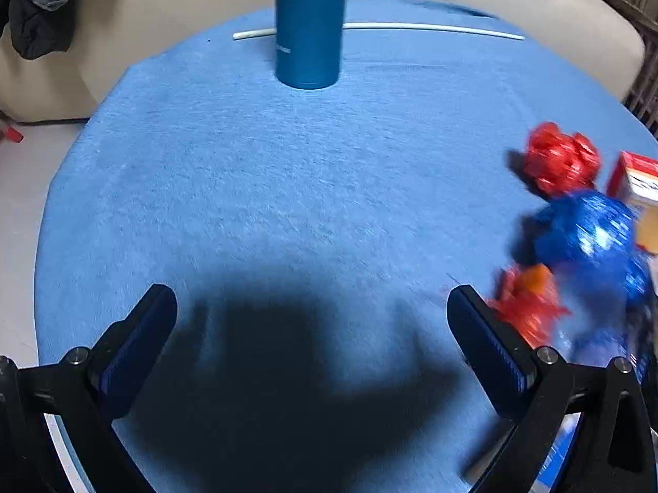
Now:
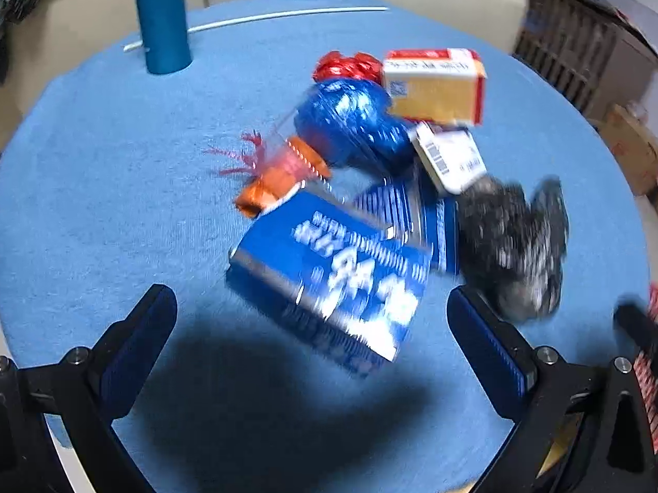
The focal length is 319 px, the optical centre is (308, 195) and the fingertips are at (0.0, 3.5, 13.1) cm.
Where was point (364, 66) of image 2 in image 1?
[585, 156]
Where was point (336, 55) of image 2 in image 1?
[554, 130]
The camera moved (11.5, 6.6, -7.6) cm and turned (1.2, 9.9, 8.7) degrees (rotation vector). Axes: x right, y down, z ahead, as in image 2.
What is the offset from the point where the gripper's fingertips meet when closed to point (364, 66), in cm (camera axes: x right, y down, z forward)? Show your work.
Match in image 1: (585, 156)
Lens distortion: too large to triangulate
Estimated depth: about 27.3 cm
Right of the camera: about 5.1 cm
Down from the camera: about -11.8 cm
From the fingertips = (right, down, depth) - fingertips = (5.1, -11.8, 27.3) - (0.0, 3.5, 13.1) = (5.1, -15.3, 14.2) cm
Is that point where the fingertips would close? no
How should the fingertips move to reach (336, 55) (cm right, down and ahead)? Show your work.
Match in image 1: (554, 130)
Lens distortion: too large to triangulate
Estimated depth: about 29.2 cm
Right of the camera: about 2.8 cm
Down from the camera: about -13.8 cm
From the fingertips = (right, down, depth) - fingertips = (2.8, -13.8, 29.2) - (0.0, 3.5, 13.1) = (2.8, -17.3, 16.1) cm
Is that point where the fingertips would close? no
